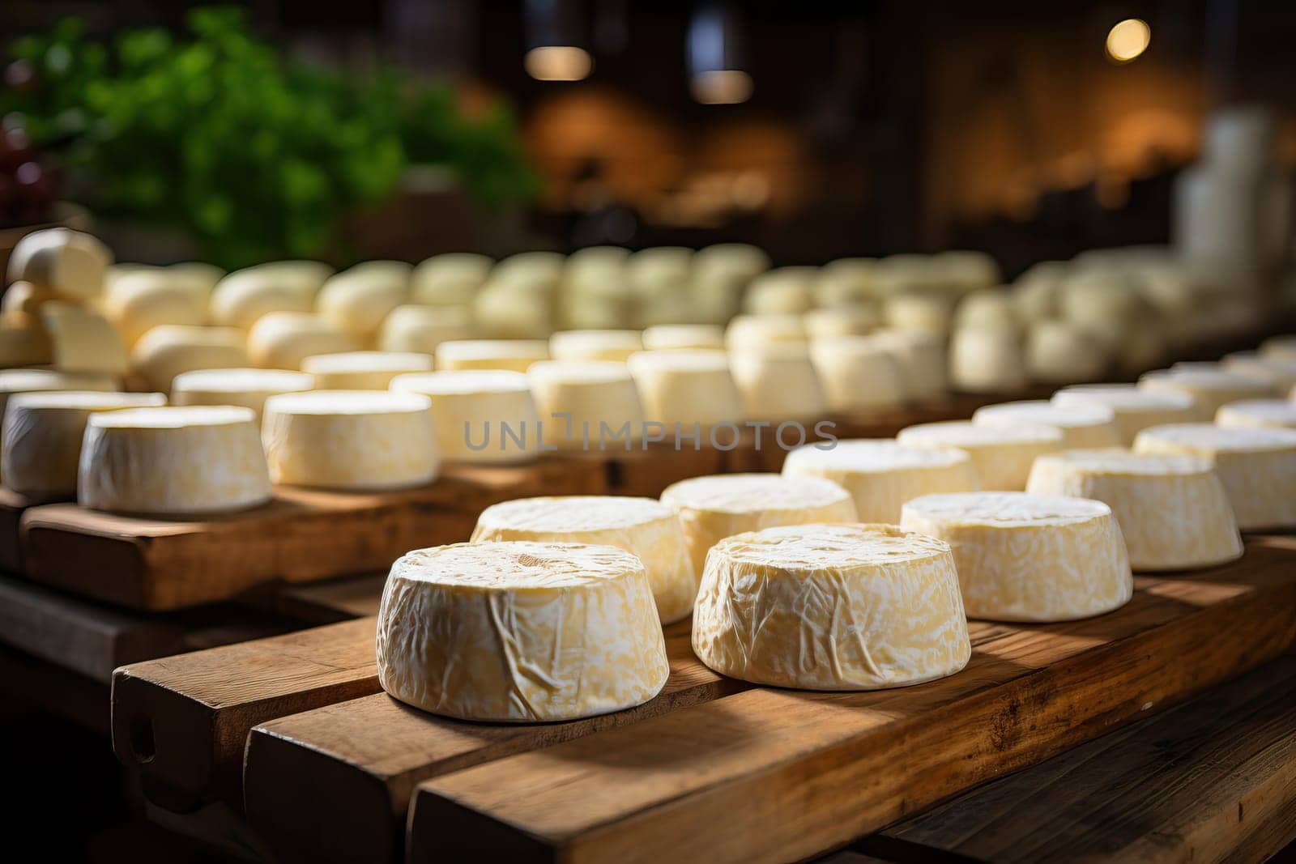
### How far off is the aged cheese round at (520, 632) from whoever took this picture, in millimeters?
Approx. 765 mm

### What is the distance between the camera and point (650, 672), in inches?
Approx. 31.3 in

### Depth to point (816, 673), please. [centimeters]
Approx. 79.7 cm

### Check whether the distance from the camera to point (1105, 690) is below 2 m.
Yes

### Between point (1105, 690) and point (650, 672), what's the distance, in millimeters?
Approx. 199 mm

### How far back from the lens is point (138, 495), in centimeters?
Approx. 101.8 cm

